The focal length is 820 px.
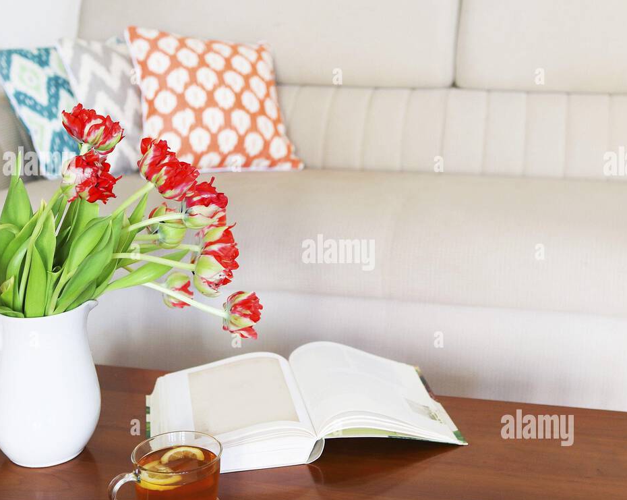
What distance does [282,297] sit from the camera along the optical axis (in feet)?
5.31

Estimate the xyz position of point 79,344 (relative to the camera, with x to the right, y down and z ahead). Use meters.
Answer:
(-0.24, 0.10, 0.83)

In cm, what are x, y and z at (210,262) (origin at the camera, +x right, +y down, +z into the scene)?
(-10, 1, 78)

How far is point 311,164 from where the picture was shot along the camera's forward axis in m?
2.09

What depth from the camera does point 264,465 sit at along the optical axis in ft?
2.73

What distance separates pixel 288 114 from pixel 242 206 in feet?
1.91

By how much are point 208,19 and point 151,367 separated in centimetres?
95

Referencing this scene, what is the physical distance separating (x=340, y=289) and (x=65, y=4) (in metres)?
1.56

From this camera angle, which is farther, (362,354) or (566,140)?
(566,140)

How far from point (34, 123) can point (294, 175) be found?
587 millimetres

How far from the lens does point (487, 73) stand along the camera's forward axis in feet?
6.58

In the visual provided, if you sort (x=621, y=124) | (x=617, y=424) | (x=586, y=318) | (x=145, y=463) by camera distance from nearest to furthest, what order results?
(x=145, y=463), (x=617, y=424), (x=586, y=318), (x=621, y=124)

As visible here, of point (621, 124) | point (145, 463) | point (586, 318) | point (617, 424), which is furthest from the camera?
point (621, 124)

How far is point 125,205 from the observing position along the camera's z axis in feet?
2.56

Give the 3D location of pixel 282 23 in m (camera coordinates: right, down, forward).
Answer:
(-0.08, -0.58, 2.12)

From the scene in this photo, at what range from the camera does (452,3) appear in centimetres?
205

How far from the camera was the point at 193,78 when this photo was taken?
1903 mm

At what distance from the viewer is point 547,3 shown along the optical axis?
196 centimetres

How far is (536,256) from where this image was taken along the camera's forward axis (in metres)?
1.44

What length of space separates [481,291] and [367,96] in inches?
30.4

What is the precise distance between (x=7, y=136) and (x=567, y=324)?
1276mm

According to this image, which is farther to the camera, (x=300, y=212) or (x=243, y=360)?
(x=300, y=212)
